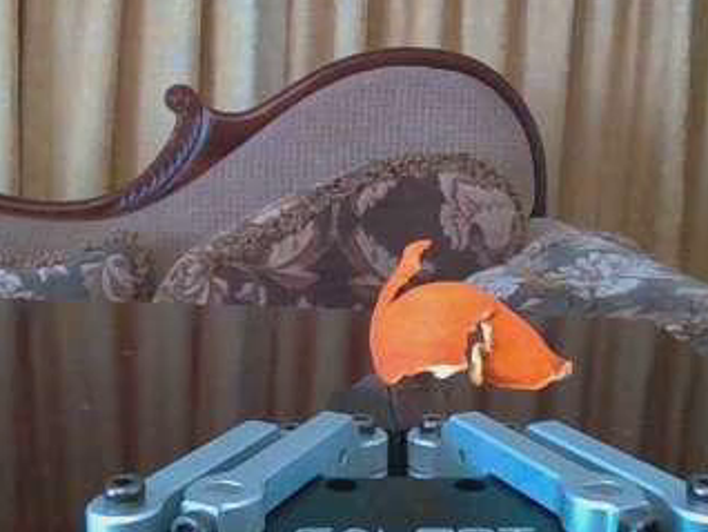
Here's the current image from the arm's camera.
does pixel 52,21 sit closer to the lens than pixel 428,172 does
Return a boolean.
Answer: false
Distance of pixel 156,452 from the lens? Use metres. Tell me briefly.
Answer: Pixel 156,452 lies at roughly 0.45m from the camera.
In this picture, how far from the camera is pixel 290,25? Use metres. Tell me briefly.
Answer: Relative to the camera, pixel 290,25 sits at a depth of 2.35m.
So how far away from us is pixel 156,390 in this picture? Use metres. Tell me briefly.
Answer: Pixel 156,390 is at a depth of 0.53m.
What's the camera depth reading for pixel 18,174? Use metres. Tell me briefly.
Answer: Pixel 18,174 lies at roughly 2.32m from the camera.
Please report the distance between the lens and pixel 103,286. Use metres. Tell me briefly.
Answer: In this image, the depth of pixel 103,286 is roughly 1.65m.
What is the distance between pixel 18,174 and pixel 428,172, measured point to point? Use metres. Tell me briefly.
Answer: The distance from pixel 18,174 to pixel 428,172 is 1.24m.
